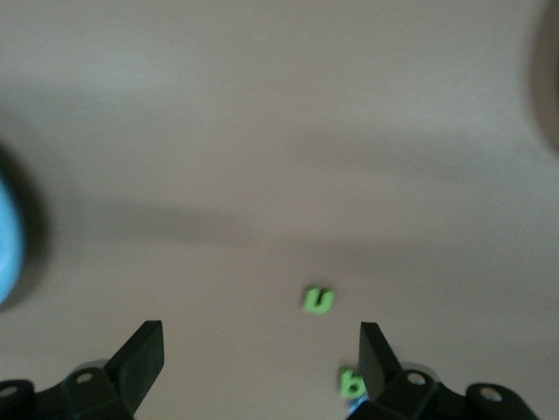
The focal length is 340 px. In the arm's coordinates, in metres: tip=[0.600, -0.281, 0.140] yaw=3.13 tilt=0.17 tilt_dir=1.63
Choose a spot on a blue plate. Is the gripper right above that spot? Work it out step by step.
Blue plate: pixel (12, 235)
Spot straight below the gripper: (268, 242)
Offset right in the picture ≈ -0.210 m
Offset up in the picture ≈ 0.020 m
Picture right, in the arm's axes = (cos(yaw), sin(yaw)) = (cos(3.13), sin(3.13)) = (-1.000, 0.012)
Picture up, in the arm's axes = (-sin(yaw), cos(yaw)) = (-0.012, -1.000)
Move = offset right · picture right + offset up · picture up = -0.210 · (-1.000, 0.012) + 0.020 · (-0.012, -1.000) = (0.210, -0.023) m
New position = tip + move = (0.600, -0.281) + (0.210, -0.023) = (0.810, -0.304) m
Length of the move = √(0.210² + (-0.023)²) = 0.211 m
Lined up (within 0.02 m)? 0.211 ≥ 0.02, so no
